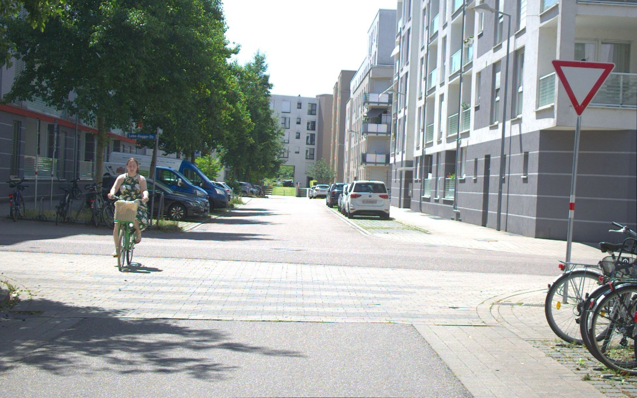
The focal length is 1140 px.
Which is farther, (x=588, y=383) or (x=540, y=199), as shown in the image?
(x=540, y=199)

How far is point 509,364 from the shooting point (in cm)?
979

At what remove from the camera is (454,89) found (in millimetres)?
54729

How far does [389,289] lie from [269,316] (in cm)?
413

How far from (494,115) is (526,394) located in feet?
114

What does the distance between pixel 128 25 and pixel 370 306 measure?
19527mm

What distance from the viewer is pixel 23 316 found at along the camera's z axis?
1257cm

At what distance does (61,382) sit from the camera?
27.5 ft

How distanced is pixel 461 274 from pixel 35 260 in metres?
7.28

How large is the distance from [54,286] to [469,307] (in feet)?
18.4

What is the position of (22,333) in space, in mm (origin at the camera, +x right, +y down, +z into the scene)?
(-2878, 1350, 11142)

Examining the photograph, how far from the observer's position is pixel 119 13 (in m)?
30.6

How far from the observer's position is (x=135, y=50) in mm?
31830

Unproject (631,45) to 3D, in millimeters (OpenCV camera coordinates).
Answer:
(9369, -4419, 33840)

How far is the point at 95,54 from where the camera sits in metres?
32.8

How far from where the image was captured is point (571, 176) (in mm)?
32204

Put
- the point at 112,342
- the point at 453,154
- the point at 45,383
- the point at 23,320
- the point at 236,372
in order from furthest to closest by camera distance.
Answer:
the point at 453,154 → the point at 23,320 → the point at 112,342 → the point at 236,372 → the point at 45,383

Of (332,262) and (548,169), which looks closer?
(332,262)

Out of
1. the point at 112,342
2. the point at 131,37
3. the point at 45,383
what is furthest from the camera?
the point at 131,37

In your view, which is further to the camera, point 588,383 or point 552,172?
point 552,172

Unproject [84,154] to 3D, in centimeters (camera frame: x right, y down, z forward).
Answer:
(-1170, -202, 5731)

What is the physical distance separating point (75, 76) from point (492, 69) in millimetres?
17252

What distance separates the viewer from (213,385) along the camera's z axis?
8407 mm
